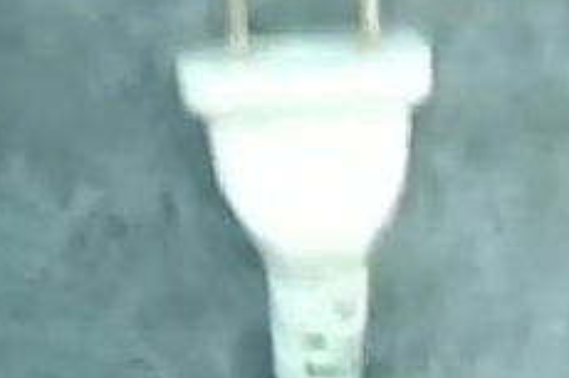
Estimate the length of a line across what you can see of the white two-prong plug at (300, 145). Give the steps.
Real span: about 2.1 cm
Edges: (215, 174), (414, 107)
Span in the image = sqrt((414 - 215)^2 + (174 - 107)^2) = 210 px
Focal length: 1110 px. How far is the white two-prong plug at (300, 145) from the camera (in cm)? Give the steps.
Depth = focal length * real span / span in the image = 1110 * 2.1 / 210 = 11.1 cm
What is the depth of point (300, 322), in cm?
12.0
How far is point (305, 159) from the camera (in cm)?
10.9
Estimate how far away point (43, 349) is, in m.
0.13
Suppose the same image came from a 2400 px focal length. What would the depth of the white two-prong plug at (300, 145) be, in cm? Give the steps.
Depth = focal length * real span / span in the image = 2400 * 2.1 / 210 = 24.0 cm
